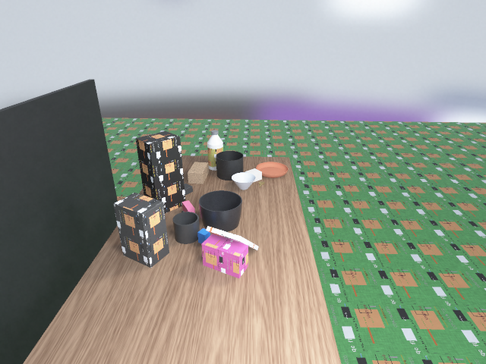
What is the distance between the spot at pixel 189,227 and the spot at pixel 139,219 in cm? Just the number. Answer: 17.2
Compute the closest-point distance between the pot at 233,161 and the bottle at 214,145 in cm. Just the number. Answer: 1.3
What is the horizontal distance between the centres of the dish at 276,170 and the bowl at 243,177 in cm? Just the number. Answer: 18.5
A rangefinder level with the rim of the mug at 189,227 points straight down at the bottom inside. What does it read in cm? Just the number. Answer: 6.3
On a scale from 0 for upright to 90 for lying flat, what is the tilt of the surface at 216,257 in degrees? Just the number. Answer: 0
